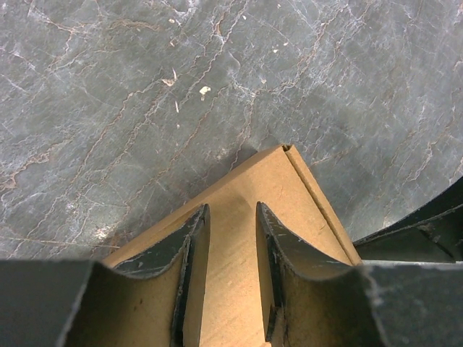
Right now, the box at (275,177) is 3.4 cm from the gripper tips.
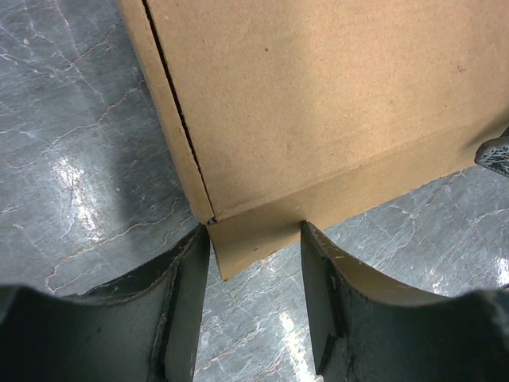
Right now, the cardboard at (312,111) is 6.3 cm from the gripper tips.
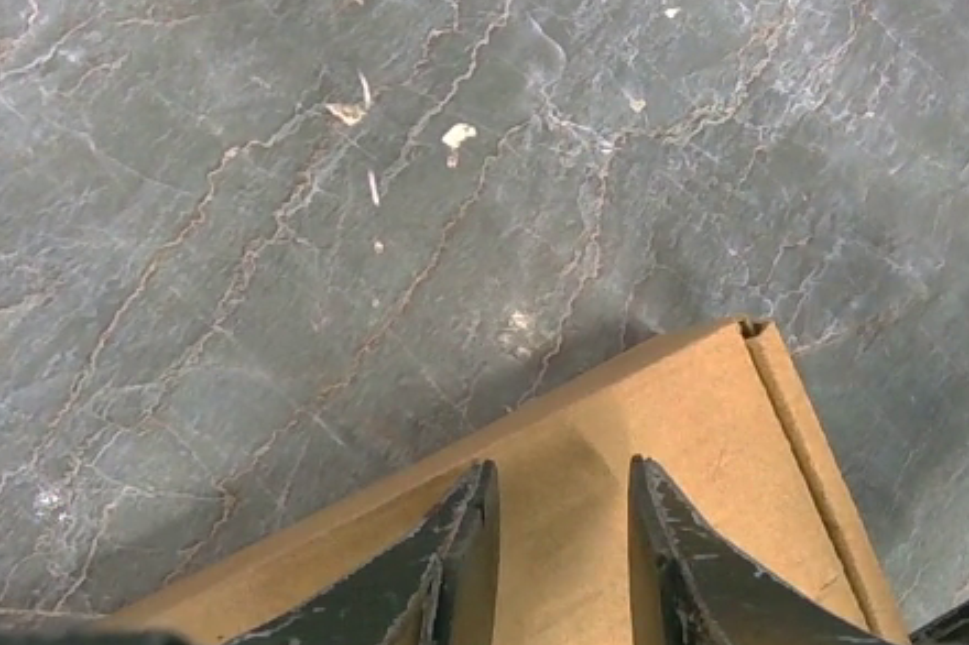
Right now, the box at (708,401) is 3.5 cm from the gripper tips.
